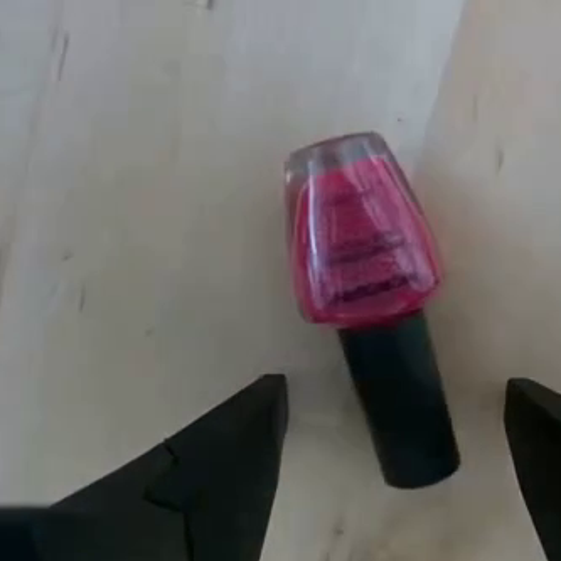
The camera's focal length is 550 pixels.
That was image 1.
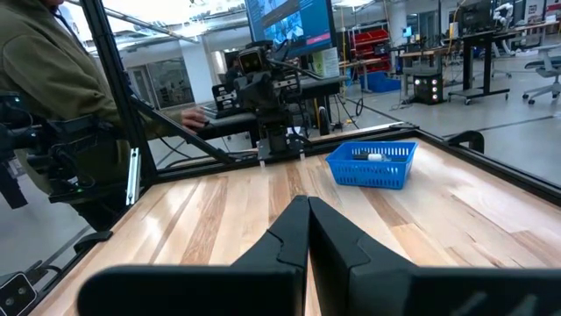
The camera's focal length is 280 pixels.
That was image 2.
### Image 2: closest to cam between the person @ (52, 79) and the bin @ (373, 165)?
the bin

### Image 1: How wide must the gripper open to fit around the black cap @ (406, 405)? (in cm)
1.5cm

